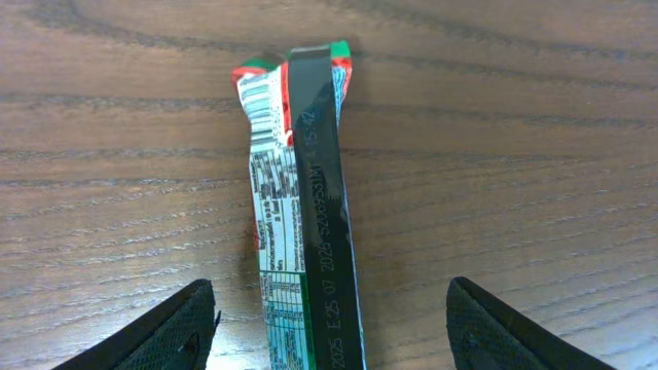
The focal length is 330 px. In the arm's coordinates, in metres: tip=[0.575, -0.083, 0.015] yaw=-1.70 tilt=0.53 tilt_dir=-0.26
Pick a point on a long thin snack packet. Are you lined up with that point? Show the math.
Long thin snack packet: pixel (298, 206)
Going straight down, the gripper lands at: (325, 305)
Error right in the picture ≈ -0.009 m
Error up in the picture ≈ 0.028 m
Picture right, in the arm's axes = (cos(yaw), sin(yaw)) = (cos(-1.70), sin(-1.70)) = (-0.129, -0.992)
Picture up, in the arm's axes = (-sin(yaw), cos(yaw)) = (0.992, -0.129)
Move = error right × picture right + error up × picture up = -0.009 × (-0.129, -0.992) + 0.028 × (0.992, -0.129) = (0.029, 0.005) m
Target = tip + move = (0.575, -0.083) + (0.029, 0.005) = (0.604, -0.078) m
Length of the move = √(0.029² + 0.005²) = 0.029 m
Lined up (within 0.02 m)? 0.029 ≥ 0.02, so no
